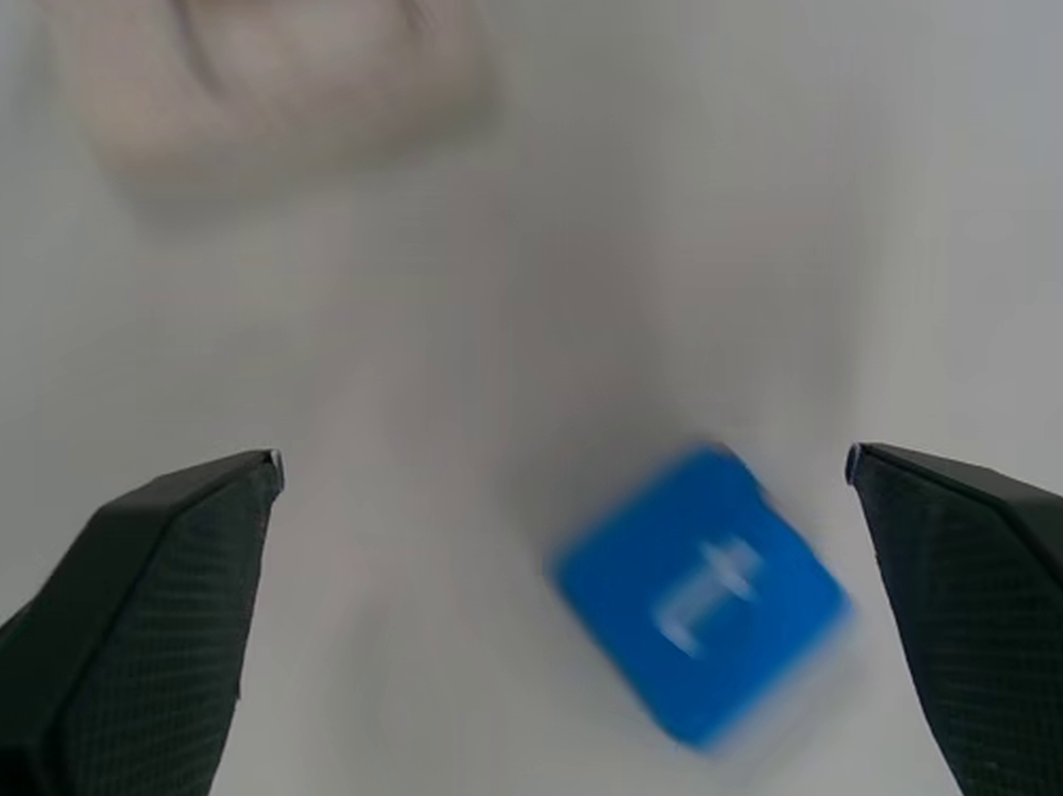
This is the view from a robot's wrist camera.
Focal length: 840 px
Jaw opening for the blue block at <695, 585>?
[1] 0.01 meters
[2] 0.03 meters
2
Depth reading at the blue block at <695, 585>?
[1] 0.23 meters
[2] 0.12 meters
2
